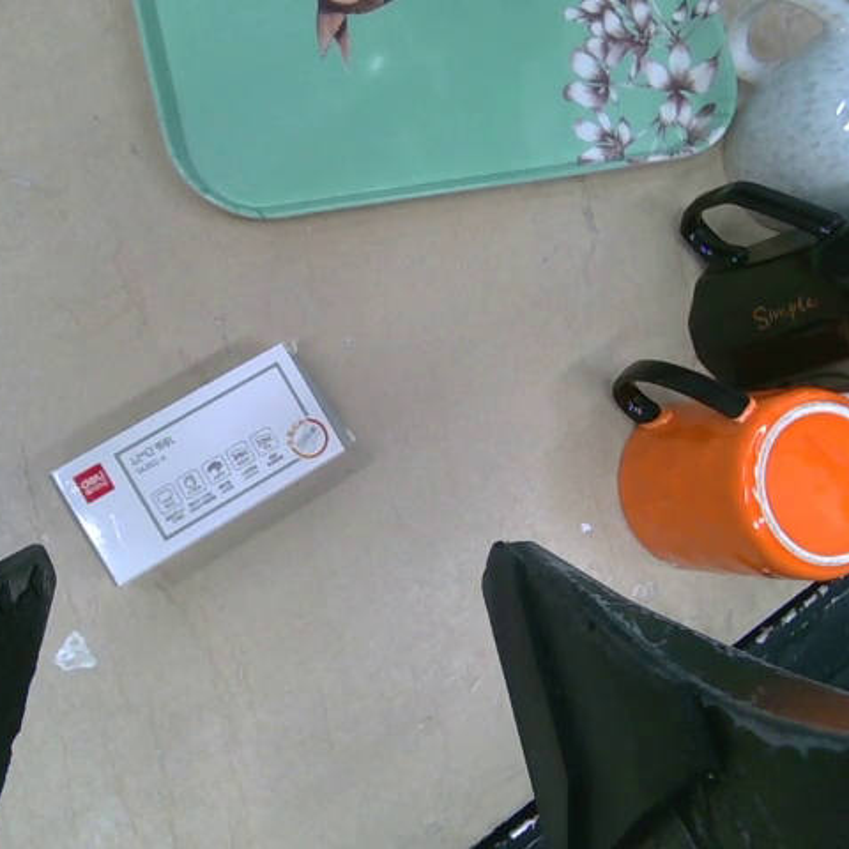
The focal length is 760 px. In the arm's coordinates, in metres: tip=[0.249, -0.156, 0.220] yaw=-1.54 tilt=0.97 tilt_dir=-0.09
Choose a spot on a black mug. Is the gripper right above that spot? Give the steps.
Black mug: pixel (841, 296)
Where the gripper would land: (226, 544)
Offset right in the image ~ 0.253 m
Offset up in the image ~ 0.106 m
Image right, in the arm's axes = (cos(yaw), sin(yaw)) = (cos(-1.54), sin(-1.54)) = (0.031, -1.000)
Image up, in the arm's axes = (-sin(yaw), cos(yaw)) = (1.000, 0.031)
Move = offset right * image right + offset up * image up = 0.253 * (0.031, -1.000) + 0.106 * (1.000, 0.031) = (0.114, -0.250) m
New position = tip + move = (0.249, -0.156) + (0.114, -0.250) = (0.363, -0.406) m
Length of the move = sqrt(0.114**2 + (-0.250)**2) = 0.275 m
Lined up (within 0.02 m)? 0.275 >= 0.02, so no
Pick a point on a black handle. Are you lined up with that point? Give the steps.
Black handle: pixel (653, 372)
Where the gripper would land: (226, 544)
Offset right in the image ~ 0.192 m
Offset up in the image ~ 0.079 m
Image right, in the arm's axes = (cos(yaw), sin(yaw)) = (cos(-1.54), sin(-1.54)) = (0.031, -1.000)
Image up, in the arm's axes = (-sin(yaw), cos(yaw)) = (1.000, 0.031)
Move = offset right * image right + offset up * image up = 0.192 * (0.031, -1.000) + 0.079 * (1.000, 0.031) = (0.085, -0.190) m
New position = tip + move = (0.249, -0.156) + (0.085, -0.190) = (0.334, -0.346) m
Length of the move = sqrt(0.085**2 + (-0.190)**2) = 0.208 m
Lined up (within 0.02 m)? 0.208 >= 0.02, so no
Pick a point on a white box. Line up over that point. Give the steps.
White box: pixel (211, 455)
Where the gripper would land: (226, 544)
Offset right in the image ~ -0.009 m
Offset up in the image ~ 0.037 m
Image right, in the arm's axes = (cos(yaw), sin(yaw)) = (cos(-1.54), sin(-1.54)) = (0.031, -1.000)
Image up, in the arm's axes = (-sin(yaw), cos(yaw)) = (1.000, 0.031)
Move = offset right * image right + offset up * image up = -0.009 * (0.031, -1.000) + 0.037 * (1.000, 0.031) = (0.037, 0.010) m
New position = tip + move = (0.249, -0.156) + (0.037, 0.010) = (0.286, -0.146) m
Length of the move = sqrt(0.037**2 + 0.010**2) = 0.038 m
Lined up to begin with (within 0.02 m)? 0.038 >= 0.02, so no
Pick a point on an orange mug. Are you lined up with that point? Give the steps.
Orange mug: pixel (757, 476)
Where the gripper would land: (226, 544)
Offset right in the image ~ 0.213 m
Offset up in the image ~ 0.029 m
Image right, in the arm's axes = (cos(yaw), sin(yaw)) = (cos(-1.54), sin(-1.54)) = (0.031, -1.000)
Image up, in the arm's axes = (-sin(yaw), cos(yaw)) = (1.000, 0.031)
Move = offset right * image right + offset up * image up = 0.213 * (0.031, -1.000) + 0.029 * (1.000, 0.031) = (0.036, -0.212) m
New position = tip + move = (0.249, -0.156) + (0.036, -0.212) = (0.285, -0.368) m
Length of the move = sqrt(0.036**2 + (-0.212)**2) = 0.215 m
Lined up (within 0.02 m)? 0.215 >= 0.02, so no
